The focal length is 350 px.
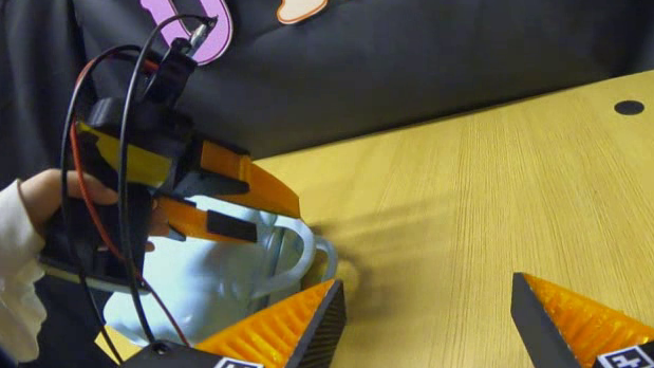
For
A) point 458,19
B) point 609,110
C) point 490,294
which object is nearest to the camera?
point 490,294

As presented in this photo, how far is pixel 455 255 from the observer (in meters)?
0.38

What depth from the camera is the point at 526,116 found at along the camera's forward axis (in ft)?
1.74

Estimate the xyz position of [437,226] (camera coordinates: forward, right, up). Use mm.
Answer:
(442, 149, -69)

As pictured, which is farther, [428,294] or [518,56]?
[518,56]

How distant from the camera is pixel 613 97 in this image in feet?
1.41

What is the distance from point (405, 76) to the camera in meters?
0.65

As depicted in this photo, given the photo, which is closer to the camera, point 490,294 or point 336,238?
point 490,294

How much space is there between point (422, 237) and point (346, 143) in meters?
0.42

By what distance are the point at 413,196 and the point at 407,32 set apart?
0.36 meters

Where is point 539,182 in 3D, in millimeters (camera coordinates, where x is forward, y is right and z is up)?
(396, 288, -4)

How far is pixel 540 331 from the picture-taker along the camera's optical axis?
0.316 ft

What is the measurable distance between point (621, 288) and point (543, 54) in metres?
0.52

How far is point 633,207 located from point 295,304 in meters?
0.38

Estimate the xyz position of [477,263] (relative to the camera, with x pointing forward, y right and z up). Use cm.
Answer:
(35.7, 16.8, -11.1)

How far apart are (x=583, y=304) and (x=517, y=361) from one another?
0.673 ft

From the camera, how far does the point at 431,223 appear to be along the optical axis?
45.3cm

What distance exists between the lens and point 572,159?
390mm

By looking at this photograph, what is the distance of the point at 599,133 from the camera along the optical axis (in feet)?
1.28

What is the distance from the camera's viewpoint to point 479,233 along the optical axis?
39.2 centimetres

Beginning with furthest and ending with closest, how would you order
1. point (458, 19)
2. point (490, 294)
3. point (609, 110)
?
1. point (458, 19)
2. point (609, 110)
3. point (490, 294)

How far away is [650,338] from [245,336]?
0.471 ft

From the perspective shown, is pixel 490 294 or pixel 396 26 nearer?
pixel 490 294
